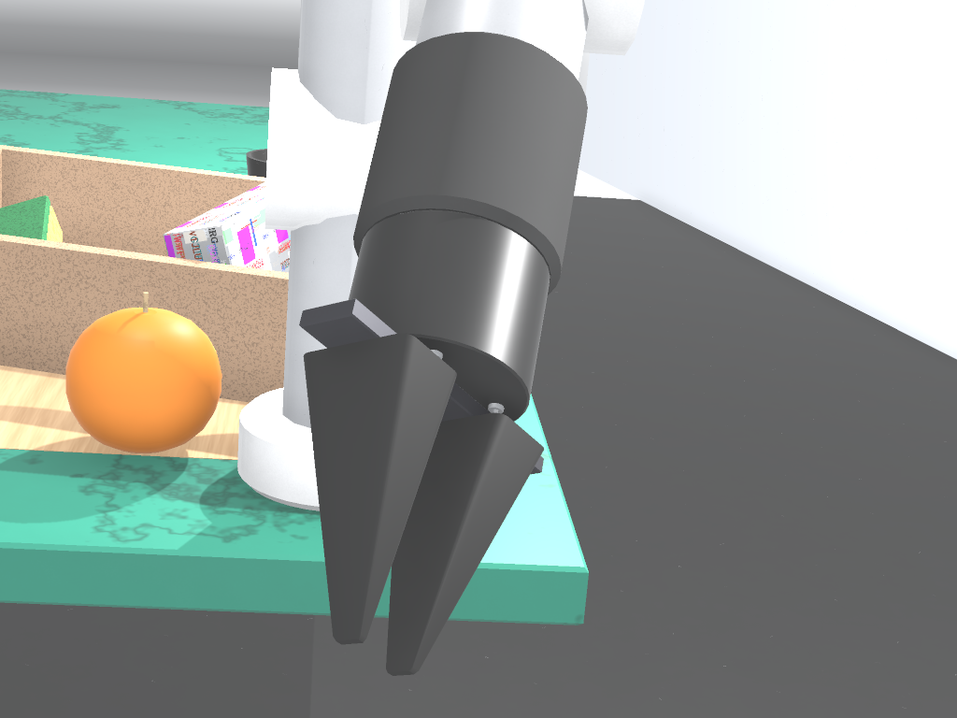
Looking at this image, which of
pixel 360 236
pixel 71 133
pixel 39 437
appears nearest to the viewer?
pixel 360 236

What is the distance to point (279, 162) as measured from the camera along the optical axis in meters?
0.762

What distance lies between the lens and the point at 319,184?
769 millimetres

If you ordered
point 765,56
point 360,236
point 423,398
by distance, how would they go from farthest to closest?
1. point 765,56
2. point 360,236
3. point 423,398

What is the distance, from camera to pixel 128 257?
3.097 feet

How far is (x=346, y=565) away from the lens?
0.475 metres

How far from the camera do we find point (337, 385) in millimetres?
492

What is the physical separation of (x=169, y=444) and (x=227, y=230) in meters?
0.164

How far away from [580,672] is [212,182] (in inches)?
51.49

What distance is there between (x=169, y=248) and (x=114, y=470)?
176mm

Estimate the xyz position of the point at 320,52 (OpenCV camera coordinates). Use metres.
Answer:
(-0.072, -0.139, 0.759)

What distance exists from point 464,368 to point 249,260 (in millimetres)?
501

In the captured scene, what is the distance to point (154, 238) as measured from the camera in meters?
1.206

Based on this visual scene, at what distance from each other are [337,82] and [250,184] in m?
0.430

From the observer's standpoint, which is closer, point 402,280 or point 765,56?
point 402,280

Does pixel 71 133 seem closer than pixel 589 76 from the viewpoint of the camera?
Yes

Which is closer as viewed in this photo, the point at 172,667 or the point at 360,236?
the point at 360,236

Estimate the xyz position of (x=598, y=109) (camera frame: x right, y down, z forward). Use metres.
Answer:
(0.418, -0.867, 5.828)

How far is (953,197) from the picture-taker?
3989 mm

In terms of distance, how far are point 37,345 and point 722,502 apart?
2141 mm

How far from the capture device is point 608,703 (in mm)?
2242

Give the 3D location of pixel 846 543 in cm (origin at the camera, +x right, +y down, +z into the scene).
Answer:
(62.4, 31.3, 284.3)

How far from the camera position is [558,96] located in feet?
1.798
